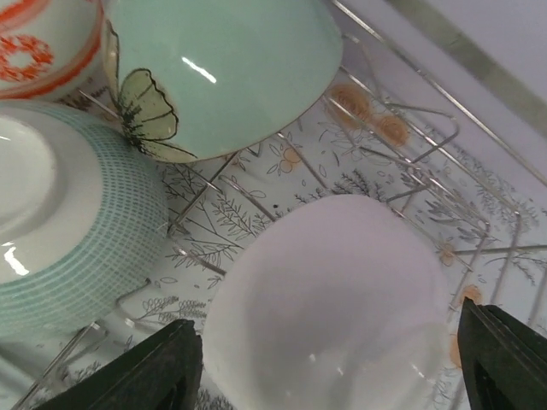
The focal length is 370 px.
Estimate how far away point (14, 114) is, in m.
0.138
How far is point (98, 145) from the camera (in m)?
0.154
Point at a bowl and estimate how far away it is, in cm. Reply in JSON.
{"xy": [61, 217], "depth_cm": 13.7}
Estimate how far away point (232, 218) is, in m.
0.234
